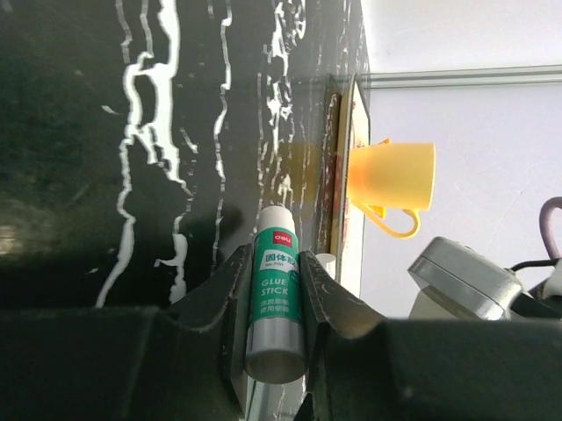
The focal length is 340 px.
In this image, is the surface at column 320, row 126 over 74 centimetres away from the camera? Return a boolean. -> false
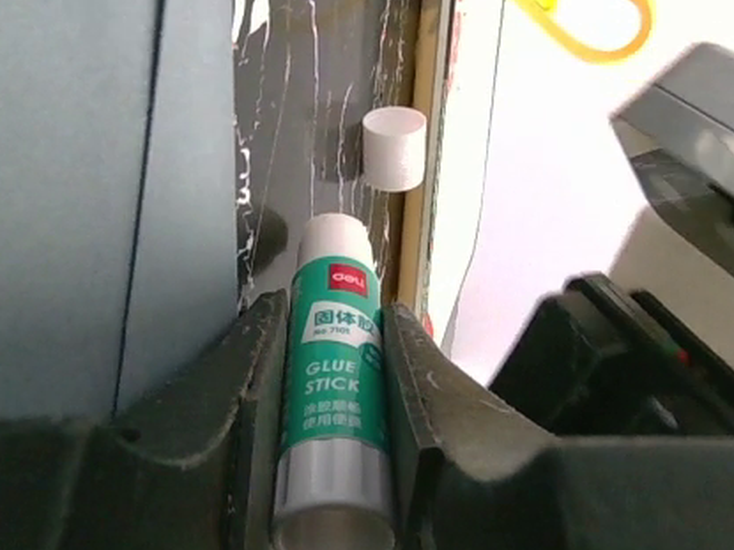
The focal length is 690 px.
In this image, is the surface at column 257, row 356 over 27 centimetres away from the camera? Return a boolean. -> false
